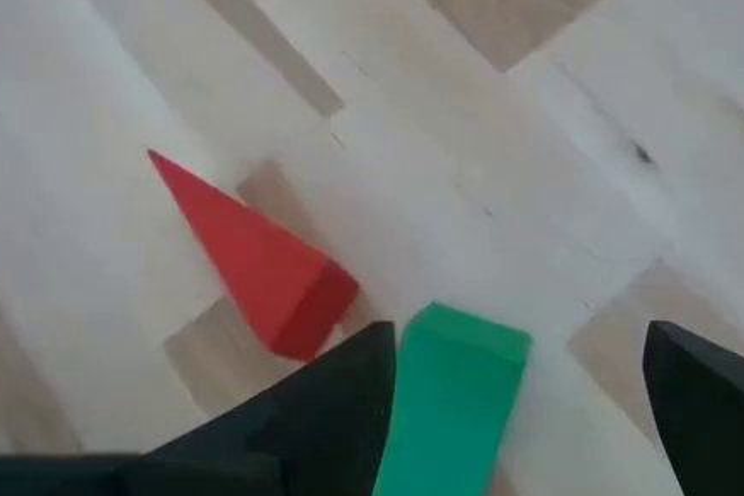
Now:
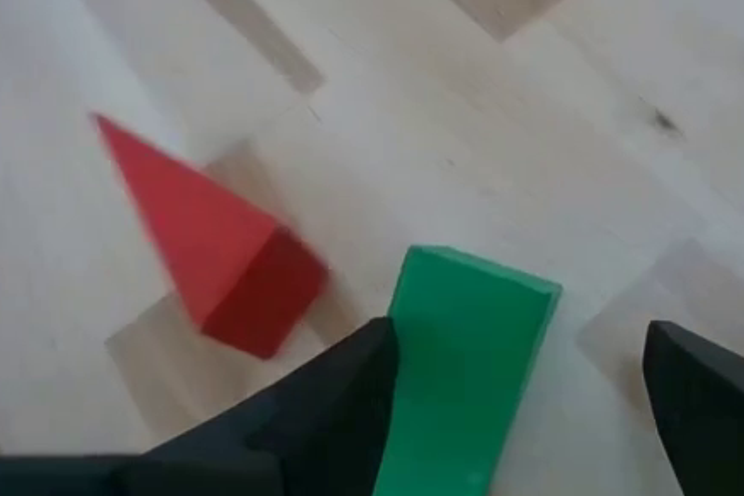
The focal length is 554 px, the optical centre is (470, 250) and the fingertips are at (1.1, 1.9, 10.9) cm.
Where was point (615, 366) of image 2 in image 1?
[598, 368]
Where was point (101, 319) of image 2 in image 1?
[156, 323]
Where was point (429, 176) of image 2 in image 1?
[440, 198]
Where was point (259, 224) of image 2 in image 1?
[311, 259]
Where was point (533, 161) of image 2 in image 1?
[531, 186]
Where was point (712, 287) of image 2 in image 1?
[676, 300]
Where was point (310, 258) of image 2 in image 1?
[346, 279]
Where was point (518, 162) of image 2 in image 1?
[518, 188]
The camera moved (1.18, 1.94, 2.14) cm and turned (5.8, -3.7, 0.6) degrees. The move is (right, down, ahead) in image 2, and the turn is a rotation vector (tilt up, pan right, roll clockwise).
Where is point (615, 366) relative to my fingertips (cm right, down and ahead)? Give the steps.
Match in image 1: (598, 368)
Lens distortion: small
With the camera's turn undone = (598, 368) rotated by (-5.8, 3.7, -0.6) degrees = (642, 429)
Disparity in y = 429 - 366 = 63 px
Pixels from centre = 429 - 250 = 179 px
Depth = (focal length * move down - pixels from centre * move ahead) / disparity = (554 * 1.94 - 179 * 2.14) / 63 = (1074.76 - 383.06) / 63 = 691.7 / 63 = 11.0 cm
Right of the camera = (x - centre x) * depth / focal length = (615 - 470) * 11.0 / 554 = 2.9 cm
Down from the camera = (y - centre y) * depth / focal length = (366 - 250) * 11.0 / 554 = 2.3 cm
From the fingertips = (right, down, depth) - fingertips = (2.9, 2.3, 11.0) - (1.1, 1.9, 10.9) = (1.8, 0.4, 0.1) cm
Would the fingertips close on that exact spot? yes
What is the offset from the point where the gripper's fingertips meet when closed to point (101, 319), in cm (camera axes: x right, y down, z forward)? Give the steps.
Match in image 1: (156, 323)
Lens distortion: small
With the camera's turn undone = (156, 323) rotated by (-5.8, 3.7, -0.6) degrees = (197, 381)
Disparity in x = 197 - 101 = 96 px
Pixels from centre = 197 - 470 = -273 px
Depth = (focal length * move right - pixels from centre * move ahead) / disparity = (554 * 1.18 - (-273) * 2.14) / 96 = (653.72 - (-584.22)) / 96 = 1237.94 / 96 = 12.9 cm
Right of the camera = (x - centre x) * depth / focal length = (101 - 470) * 12.9 / 554 = -8.6 cm
Down from the camera = (y - centre y) * depth / focal length = (319 - 250) * 12.9 / 554 = 1.6 cm
From the fingertips = (right, down, depth) - fingertips = (-8.6, 1.6, 12.9) - (1.1, 1.9, 10.9) = (-9.7, -0.3, 2.0) cm
Would the fingertips close on that exact spot? no
